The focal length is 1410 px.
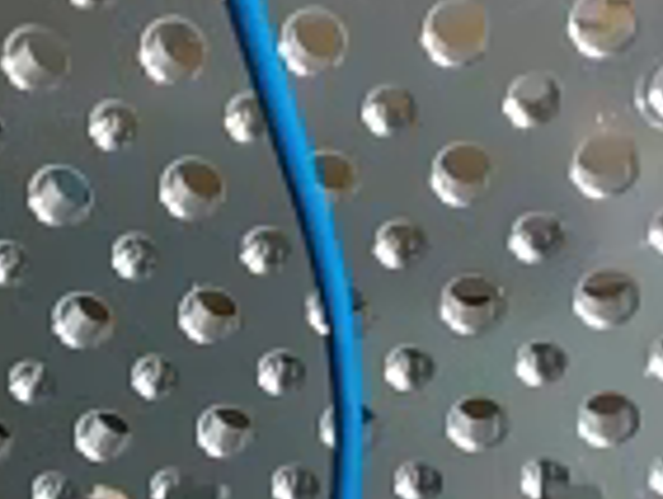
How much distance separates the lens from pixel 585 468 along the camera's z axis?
0.721 ft

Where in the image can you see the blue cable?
(298,190)

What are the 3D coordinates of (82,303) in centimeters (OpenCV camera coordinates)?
(-3.9, 0.9, 22.3)

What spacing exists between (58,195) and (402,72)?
0.055 metres

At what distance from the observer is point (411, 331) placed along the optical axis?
215 mm

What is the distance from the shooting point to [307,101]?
0.672ft

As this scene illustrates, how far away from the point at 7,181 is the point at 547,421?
0.294 feet

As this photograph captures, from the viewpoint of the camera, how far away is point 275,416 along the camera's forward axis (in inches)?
8.74

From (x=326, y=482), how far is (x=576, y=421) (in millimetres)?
41

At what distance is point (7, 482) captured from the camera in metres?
0.231

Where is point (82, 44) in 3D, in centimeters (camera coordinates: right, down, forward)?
(-3.5, -2.9, 20.5)

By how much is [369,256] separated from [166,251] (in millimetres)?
31

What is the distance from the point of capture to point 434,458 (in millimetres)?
222

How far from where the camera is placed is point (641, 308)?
0.210 meters

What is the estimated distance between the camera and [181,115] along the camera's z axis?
0.207m
